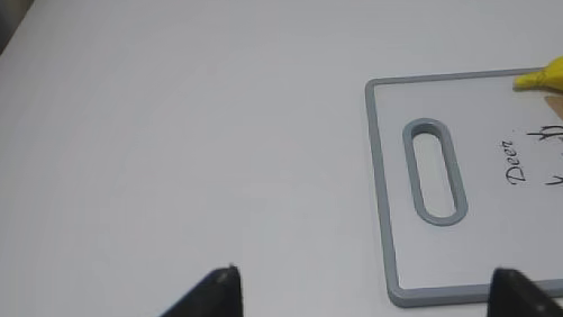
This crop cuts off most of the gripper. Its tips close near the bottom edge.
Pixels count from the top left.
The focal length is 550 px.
<question>I need to center on the board @ column 554, row 205. Shift left or right?</question>
<answer>Right.</answer>
<question>how much further forward from the gripper tips to the board @ column 554, row 205</question>
<answer>Roughly 10.8 inches.</answer>
